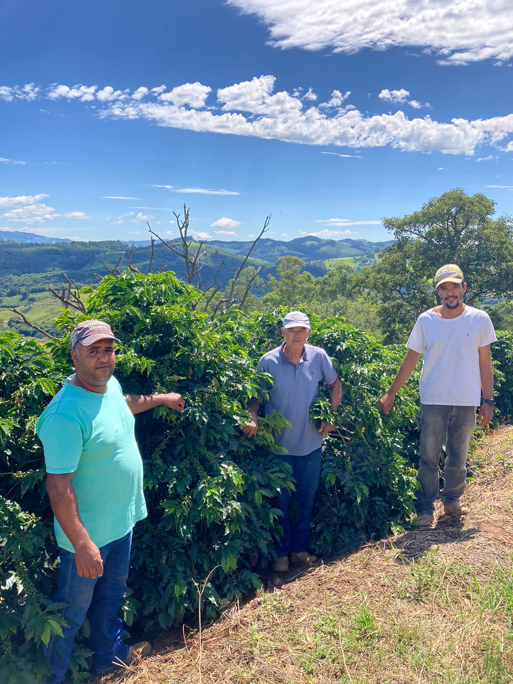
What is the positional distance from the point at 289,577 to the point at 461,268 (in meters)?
26.4

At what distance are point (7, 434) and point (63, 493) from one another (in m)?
0.61

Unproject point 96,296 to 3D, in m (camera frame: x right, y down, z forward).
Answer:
(-1.37, -0.40, 3.90)

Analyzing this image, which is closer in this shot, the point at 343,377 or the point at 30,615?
the point at 30,615

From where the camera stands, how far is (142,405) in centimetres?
323

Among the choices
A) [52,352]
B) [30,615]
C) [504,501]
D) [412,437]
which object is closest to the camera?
[30,615]

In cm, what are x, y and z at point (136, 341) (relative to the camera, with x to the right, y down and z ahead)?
(-93, 0, 351)

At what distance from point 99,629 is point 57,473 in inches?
49.5

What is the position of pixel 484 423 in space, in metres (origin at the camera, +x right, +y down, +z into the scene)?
(2.19, 0.78, 4.36)

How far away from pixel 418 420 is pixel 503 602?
103 inches

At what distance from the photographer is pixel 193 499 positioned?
338 cm

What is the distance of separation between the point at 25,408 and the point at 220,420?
1.45 metres

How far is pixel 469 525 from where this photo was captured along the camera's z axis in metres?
4.18

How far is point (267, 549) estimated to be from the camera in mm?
3816

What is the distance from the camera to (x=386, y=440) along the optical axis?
4.60 m

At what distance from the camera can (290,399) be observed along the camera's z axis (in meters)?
4.03

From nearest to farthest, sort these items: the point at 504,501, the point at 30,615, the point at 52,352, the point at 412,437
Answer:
the point at 30,615
the point at 52,352
the point at 504,501
the point at 412,437

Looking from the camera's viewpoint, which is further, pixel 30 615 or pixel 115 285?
pixel 115 285

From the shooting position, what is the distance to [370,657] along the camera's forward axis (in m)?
2.69

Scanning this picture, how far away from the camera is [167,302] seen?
3.86m

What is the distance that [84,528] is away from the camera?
250 centimetres

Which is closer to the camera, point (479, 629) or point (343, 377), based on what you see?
point (479, 629)

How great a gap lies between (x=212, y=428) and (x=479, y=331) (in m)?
2.52
